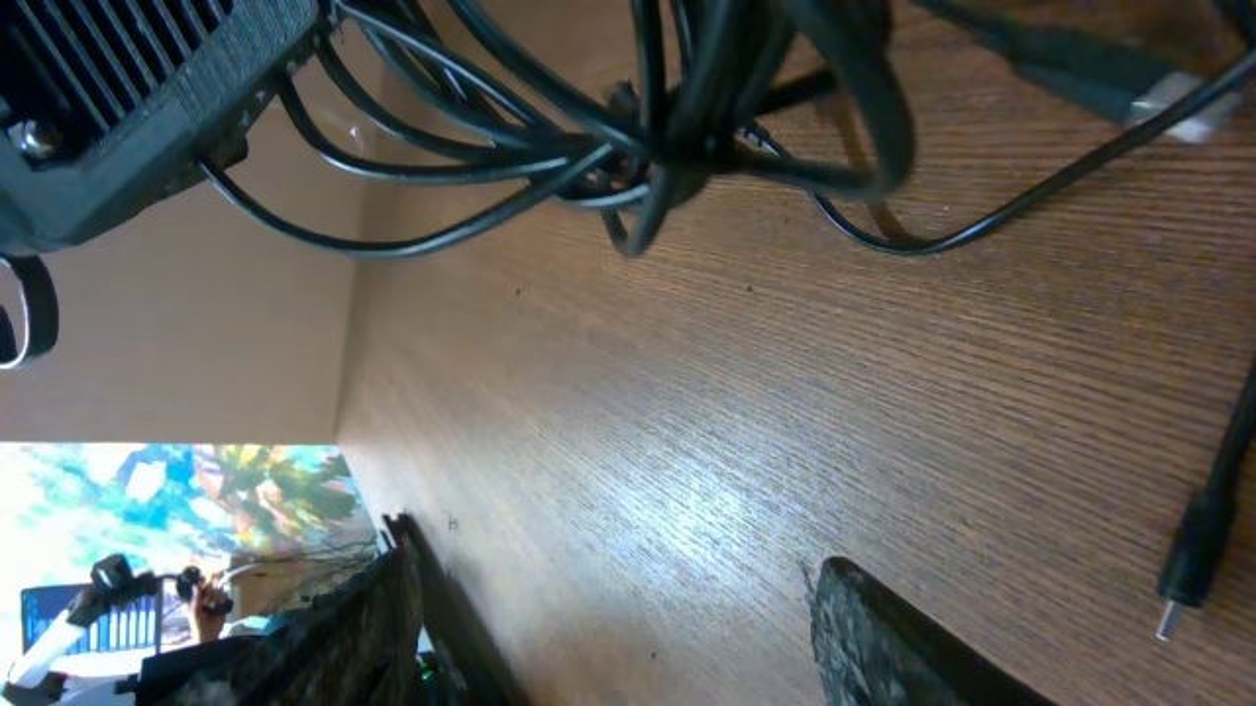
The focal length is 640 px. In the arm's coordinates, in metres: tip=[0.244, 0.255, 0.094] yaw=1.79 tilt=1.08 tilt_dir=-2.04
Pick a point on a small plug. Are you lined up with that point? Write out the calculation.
Small plug: pixel (1192, 559)
Spot straight below the gripper: (984, 535)
Gap right in the picture ≈ 0.039 m
Gap up in the picture ≈ 0.001 m
Picture right, in the arm's axes = (cos(yaw), sin(yaw)) = (cos(1.79), sin(1.79)) = (-0.217, 0.976)
Picture up, in the arm's axes = (-sin(yaw), cos(yaw)) = (-0.976, -0.217)
Move = gap right · picture right + gap up · picture up = 0.039 · (-0.217, 0.976) + 0.001 · (-0.976, -0.217) = (-0.009, 0.038) m
Goal = tip + move = (0.244, 0.255) + (-0.009, 0.038) = (0.235, 0.293) m
Distance to move = √((-0.009)² + 0.038²) = 0.039 m
Lined up (within 0.02 m)? 0.039 ≥ 0.02, so no
